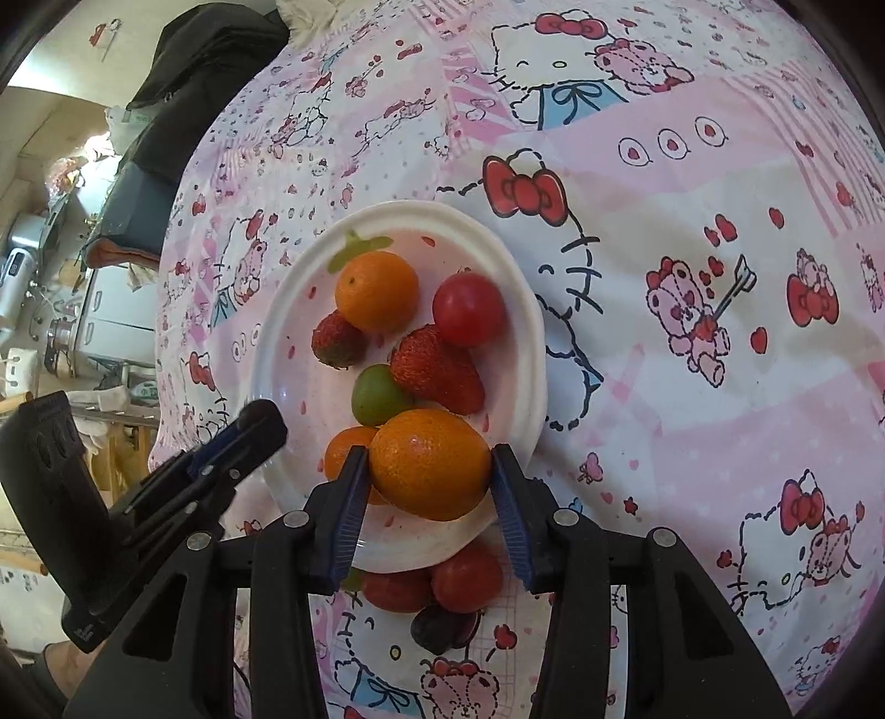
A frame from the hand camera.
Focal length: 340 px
The dark grape lies at roughly 12.7 cm from the camera.
The width across the orange works out to 4.5 cm.
The z-distance from the camera to the orange is 10.8 cm.
